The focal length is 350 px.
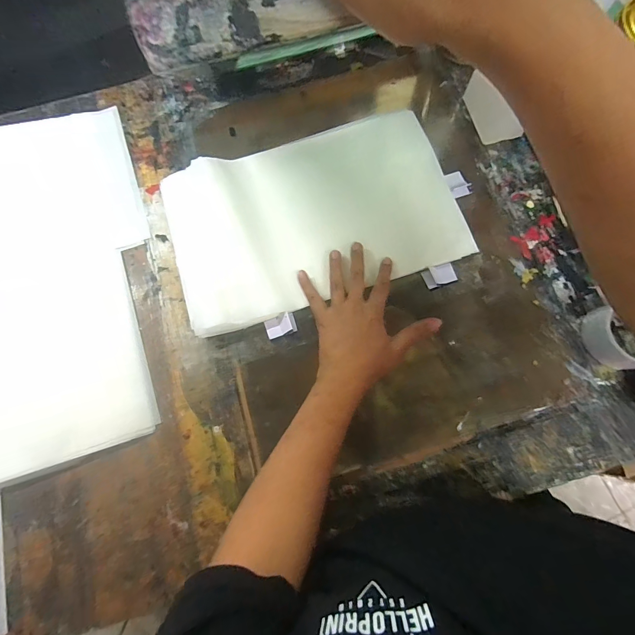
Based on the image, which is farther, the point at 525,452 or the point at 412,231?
the point at 412,231

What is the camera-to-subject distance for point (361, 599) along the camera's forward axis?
0.770 ft

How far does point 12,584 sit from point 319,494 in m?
0.380

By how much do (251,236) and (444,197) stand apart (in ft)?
0.910

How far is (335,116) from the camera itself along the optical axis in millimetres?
564

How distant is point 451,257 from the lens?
47.5cm

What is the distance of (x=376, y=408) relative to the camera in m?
0.577

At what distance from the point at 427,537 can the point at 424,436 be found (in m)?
0.160

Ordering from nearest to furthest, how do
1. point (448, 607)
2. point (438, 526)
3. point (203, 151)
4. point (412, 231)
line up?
point (448, 607), point (438, 526), point (412, 231), point (203, 151)

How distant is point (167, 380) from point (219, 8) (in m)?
0.392

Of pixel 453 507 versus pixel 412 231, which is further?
pixel 412 231

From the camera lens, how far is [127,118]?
0.554 m

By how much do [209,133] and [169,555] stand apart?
0.583 metres

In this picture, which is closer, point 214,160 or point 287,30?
point 287,30

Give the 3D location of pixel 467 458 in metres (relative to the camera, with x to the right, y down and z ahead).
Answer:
(0.181, 0.170, 0.418)

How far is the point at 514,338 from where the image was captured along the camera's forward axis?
447 millimetres

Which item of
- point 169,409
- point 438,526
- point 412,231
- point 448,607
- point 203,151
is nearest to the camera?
point 448,607

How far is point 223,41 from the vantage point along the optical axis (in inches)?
6.97

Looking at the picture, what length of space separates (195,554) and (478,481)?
1.121ft

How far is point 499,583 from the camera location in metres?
0.360

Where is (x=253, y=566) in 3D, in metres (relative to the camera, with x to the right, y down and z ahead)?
(-0.055, 0.212, 0.295)

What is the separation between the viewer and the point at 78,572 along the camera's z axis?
400 millimetres

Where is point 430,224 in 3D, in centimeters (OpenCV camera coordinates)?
(15.9, -13.0, 48.6)
